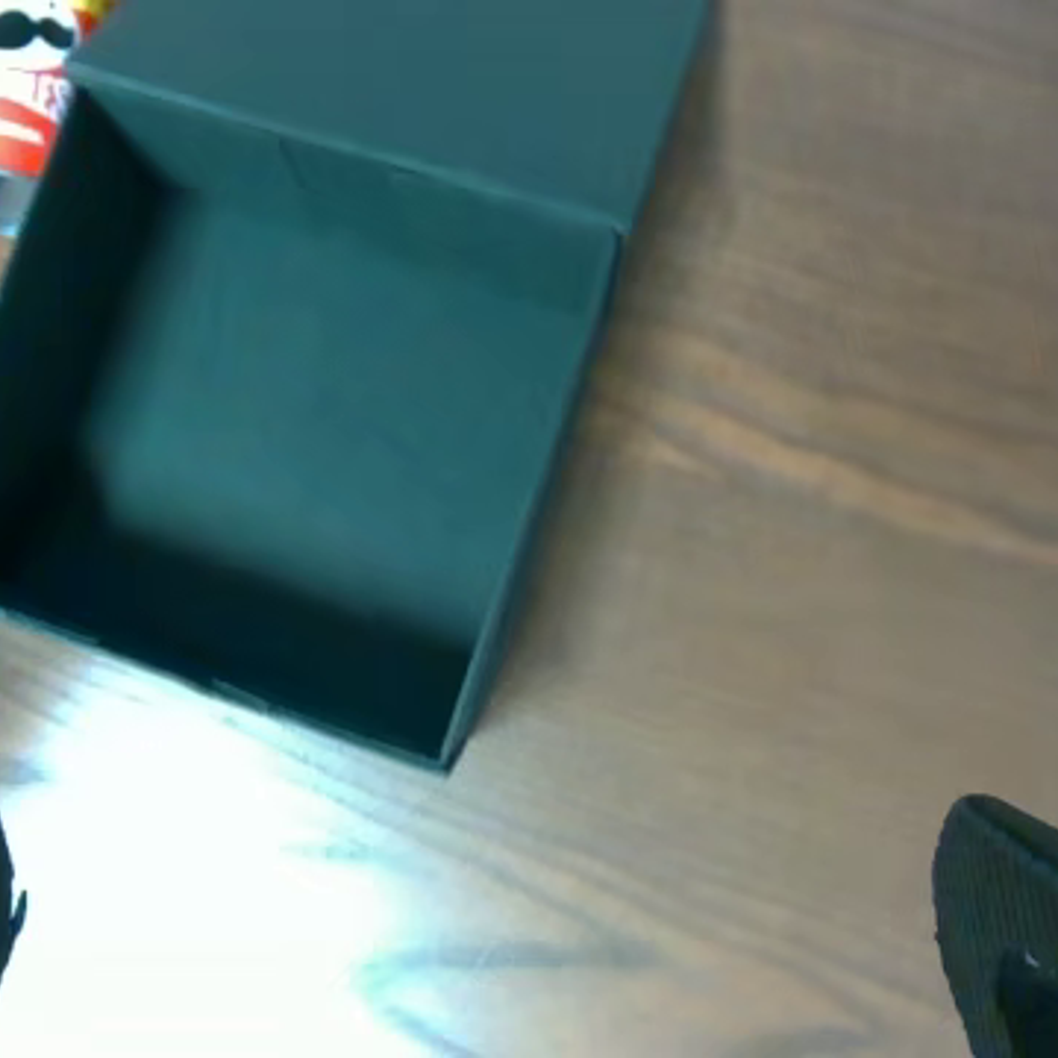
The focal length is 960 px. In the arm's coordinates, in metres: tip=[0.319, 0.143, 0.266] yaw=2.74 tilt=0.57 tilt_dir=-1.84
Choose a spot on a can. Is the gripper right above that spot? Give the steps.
Can: at (1, 89)
Going straight down, the gripper lands at: (520, 710)
Gap right in the image ~ -0.183 m
Gap up in the image ~ 0.220 m
Image right, in the arm's axes = (cos(yaw), sin(yaw)) = (cos(2.74), sin(2.74)) = (-0.920, 0.391)
Image up, in the arm's axes = (-sin(yaw), cos(yaw)) = (-0.391, -0.920)
Move = gap right * image right + gap up * image up = -0.183 * (-0.920, 0.391) + 0.220 * (-0.391, -0.920) = (0.082, -0.274) m
Target = tip + move = (0.319, 0.143) + (0.082, -0.274) = (0.401, -0.131) m
Length of the move = sqrt(0.082**2 + (-0.274)**2) = 0.286 m
Lined up (within 0.02 m)? 0.286 >= 0.02, so no
